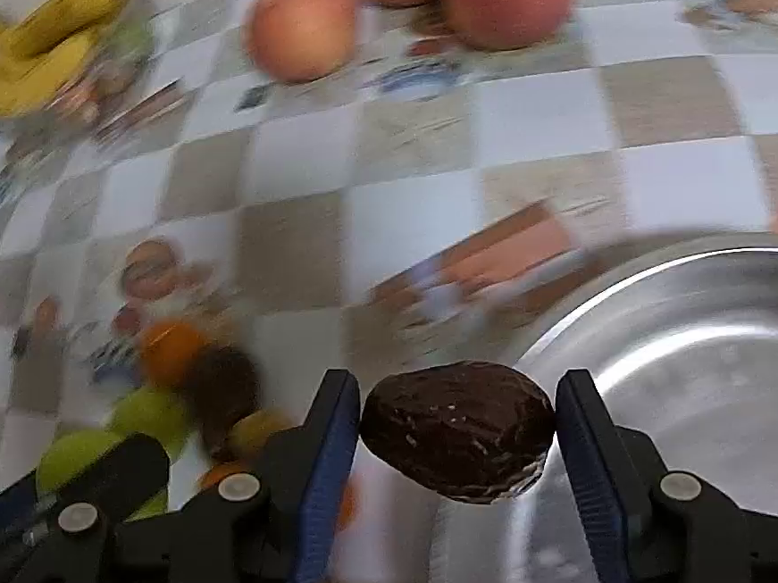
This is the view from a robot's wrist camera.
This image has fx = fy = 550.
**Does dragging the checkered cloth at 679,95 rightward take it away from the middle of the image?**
yes

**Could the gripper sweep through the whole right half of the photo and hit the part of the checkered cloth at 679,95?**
yes

